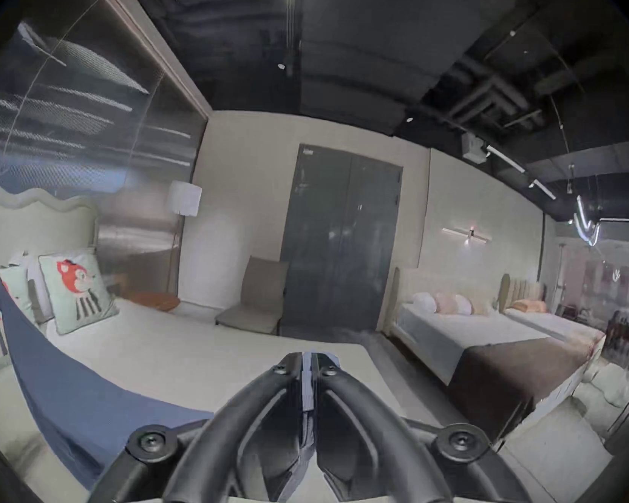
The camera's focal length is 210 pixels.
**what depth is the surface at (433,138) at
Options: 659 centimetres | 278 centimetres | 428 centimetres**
278 centimetres

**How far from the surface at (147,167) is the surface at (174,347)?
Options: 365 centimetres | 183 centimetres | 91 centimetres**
183 centimetres

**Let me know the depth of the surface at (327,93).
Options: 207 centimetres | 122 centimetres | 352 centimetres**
207 centimetres

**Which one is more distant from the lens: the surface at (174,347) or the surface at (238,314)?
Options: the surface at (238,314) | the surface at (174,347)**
the surface at (238,314)

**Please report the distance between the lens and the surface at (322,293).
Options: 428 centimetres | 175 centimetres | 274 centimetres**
274 centimetres

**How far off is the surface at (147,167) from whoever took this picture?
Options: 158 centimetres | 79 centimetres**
158 centimetres

